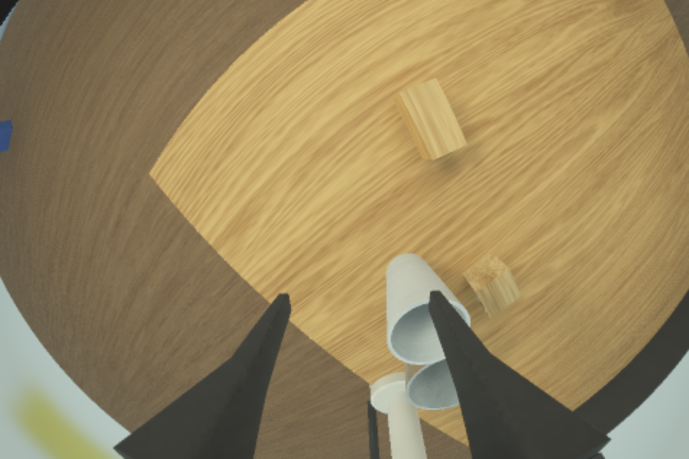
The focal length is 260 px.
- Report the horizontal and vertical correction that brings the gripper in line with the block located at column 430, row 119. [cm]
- right by 6.0 cm / up by 9.0 cm
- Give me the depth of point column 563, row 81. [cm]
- 19.7 cm
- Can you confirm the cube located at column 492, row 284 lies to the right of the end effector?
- yep
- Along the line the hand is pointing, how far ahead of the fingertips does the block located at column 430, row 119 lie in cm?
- 12.5 cm
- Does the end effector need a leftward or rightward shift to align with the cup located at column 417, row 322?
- right
